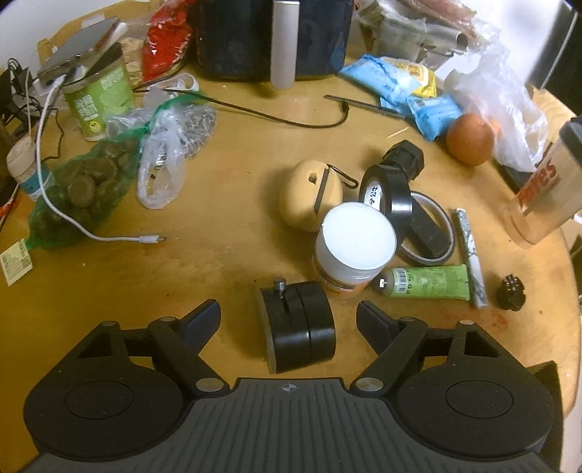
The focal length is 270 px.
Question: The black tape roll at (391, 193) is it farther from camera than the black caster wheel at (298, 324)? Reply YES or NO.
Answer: YES.

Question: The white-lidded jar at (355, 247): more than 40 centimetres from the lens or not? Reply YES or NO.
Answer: NO.

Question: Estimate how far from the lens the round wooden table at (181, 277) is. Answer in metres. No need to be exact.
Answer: 0.21 metres.

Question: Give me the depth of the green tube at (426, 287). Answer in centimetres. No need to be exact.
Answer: 20 centimetres.

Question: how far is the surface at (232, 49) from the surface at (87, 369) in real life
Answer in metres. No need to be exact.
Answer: 0.39 metres.

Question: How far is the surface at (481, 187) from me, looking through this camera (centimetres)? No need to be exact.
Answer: 28 centimetres.

